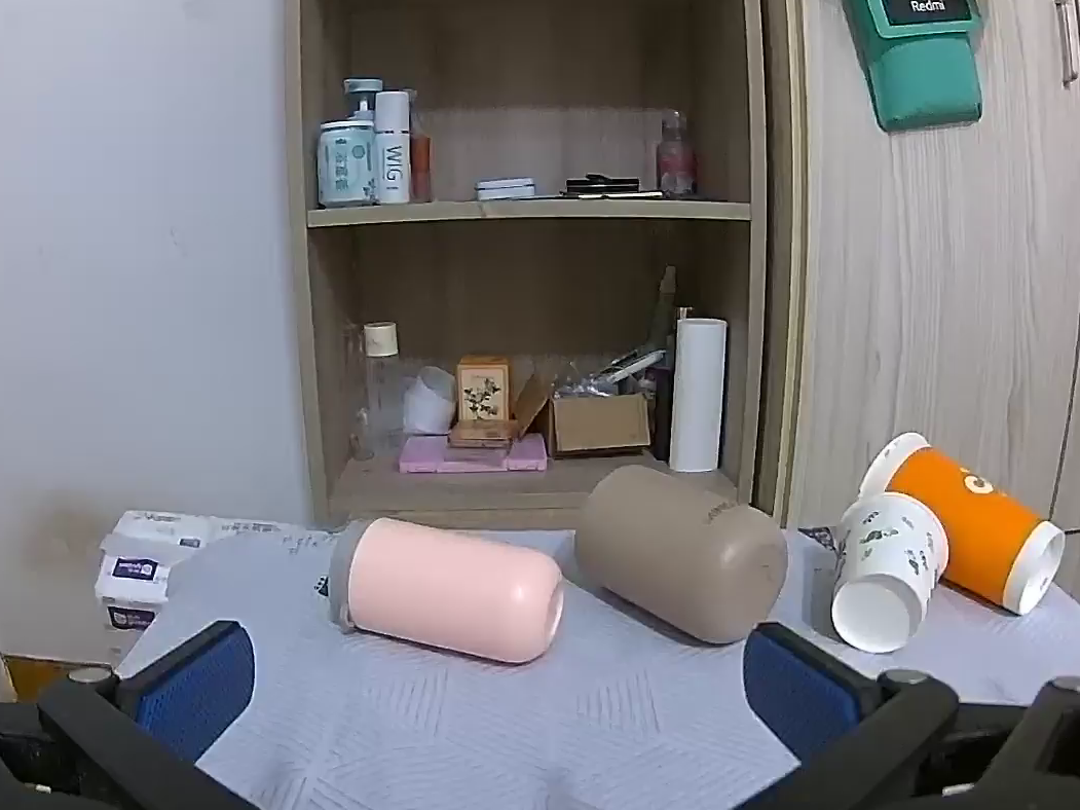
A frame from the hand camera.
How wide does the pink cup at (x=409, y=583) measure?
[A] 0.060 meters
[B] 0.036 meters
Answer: A
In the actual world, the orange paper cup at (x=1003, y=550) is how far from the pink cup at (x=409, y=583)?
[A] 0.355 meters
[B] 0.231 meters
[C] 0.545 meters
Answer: A
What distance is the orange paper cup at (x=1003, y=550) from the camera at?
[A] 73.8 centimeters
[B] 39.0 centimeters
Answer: B
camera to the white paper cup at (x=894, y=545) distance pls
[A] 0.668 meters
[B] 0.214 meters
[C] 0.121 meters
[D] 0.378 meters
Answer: D
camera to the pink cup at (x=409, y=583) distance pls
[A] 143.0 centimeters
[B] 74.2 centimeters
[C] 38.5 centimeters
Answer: C
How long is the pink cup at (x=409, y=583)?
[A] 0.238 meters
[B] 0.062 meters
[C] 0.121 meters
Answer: C
